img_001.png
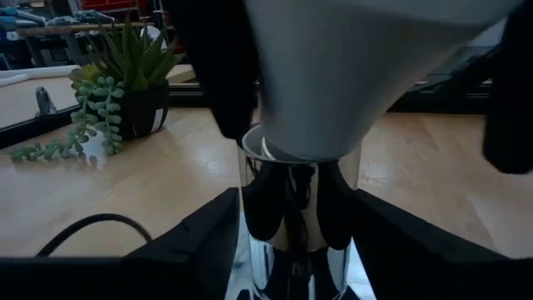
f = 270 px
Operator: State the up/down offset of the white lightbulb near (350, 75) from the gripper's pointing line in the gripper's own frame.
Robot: Up 5 cm.
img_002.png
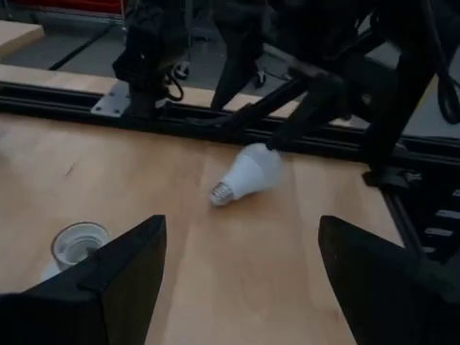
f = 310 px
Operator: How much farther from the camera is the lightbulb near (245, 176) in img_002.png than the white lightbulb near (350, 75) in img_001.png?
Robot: 32 cm.
